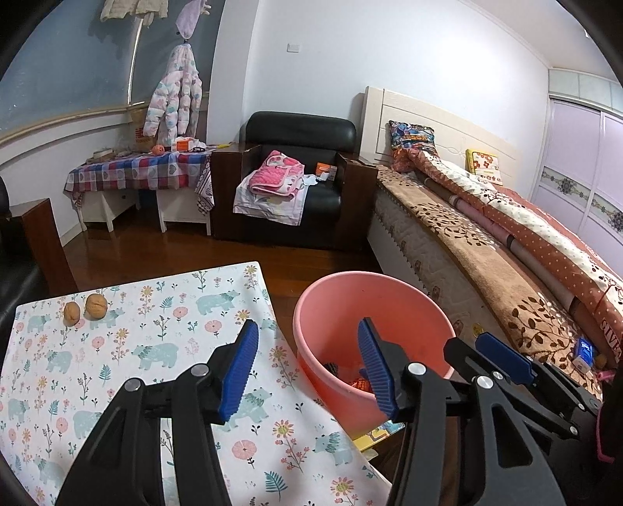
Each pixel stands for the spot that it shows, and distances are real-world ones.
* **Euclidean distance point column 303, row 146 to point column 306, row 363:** 1.63 m
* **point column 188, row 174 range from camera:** 1.20 m
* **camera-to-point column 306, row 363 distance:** 0.24 m
